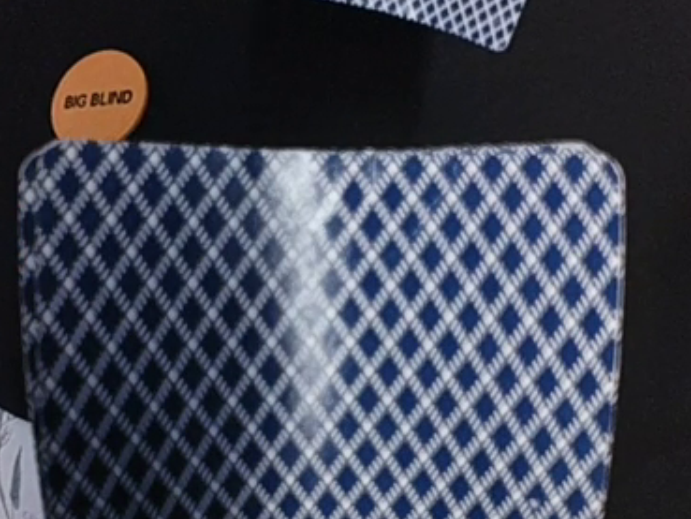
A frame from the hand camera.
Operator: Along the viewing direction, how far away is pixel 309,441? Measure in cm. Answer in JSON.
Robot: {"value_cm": 6.0}
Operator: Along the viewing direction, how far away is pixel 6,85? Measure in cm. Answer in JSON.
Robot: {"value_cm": 27.6}
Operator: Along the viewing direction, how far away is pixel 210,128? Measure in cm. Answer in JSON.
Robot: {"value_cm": 25.0}
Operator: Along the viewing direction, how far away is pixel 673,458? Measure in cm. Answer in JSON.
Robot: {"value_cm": 18.8}
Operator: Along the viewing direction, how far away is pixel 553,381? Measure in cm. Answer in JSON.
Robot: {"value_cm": 6.0}
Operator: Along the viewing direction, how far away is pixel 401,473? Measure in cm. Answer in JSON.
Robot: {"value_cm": 6.0}
